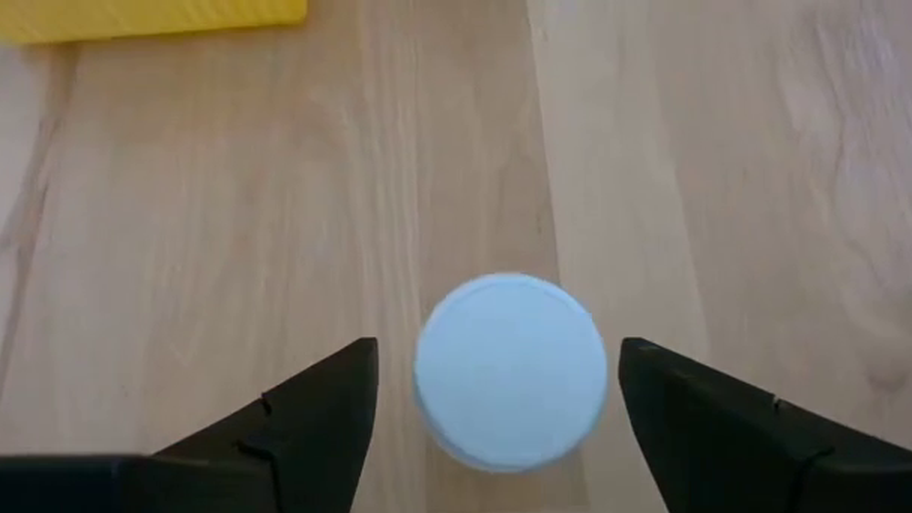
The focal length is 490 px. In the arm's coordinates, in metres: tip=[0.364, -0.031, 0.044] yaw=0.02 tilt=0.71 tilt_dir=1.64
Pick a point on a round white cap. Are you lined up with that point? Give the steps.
Round white cap: pixel (513, 360)
Where the gripper would land if lowered straight down: (497, 356)
Error right in the picture ≈ 0.002 m
Error up in the picture ≈ -0.004 m
Picture right, in the arm's axes = (cos(yaw), sin(yaw)) = (cos(0.02), sin(0.02)) = (1.000, 0.020)
Picture up, in the arm's axes = (-sin(yaw), cos(yaw)) = (-0.020, 1.000)
Move = error right × picture right + error up × picture up = 0.002 × (1.000, 0.020) + (-0.004) × (-0.020, 1.000) = (0.002, -0.004) m
New position = tip + move = (0.364, -0.031) + (0.002, -0.004) = (0.366, -0.035) m
Distance to move = √(0.002² + (-0.004)²) = 0.004 m
Lined up (within 0.02 m)? 0.004 < 0.02, so yes
